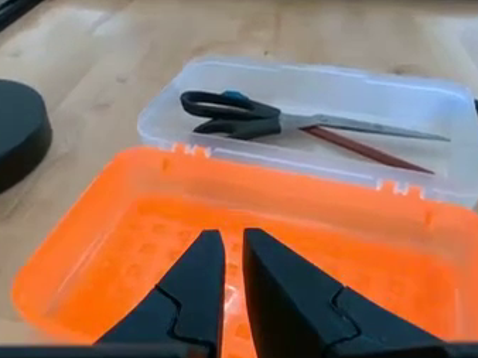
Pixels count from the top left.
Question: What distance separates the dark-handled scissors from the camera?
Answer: ~359 mm

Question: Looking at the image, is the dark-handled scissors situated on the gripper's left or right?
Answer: right

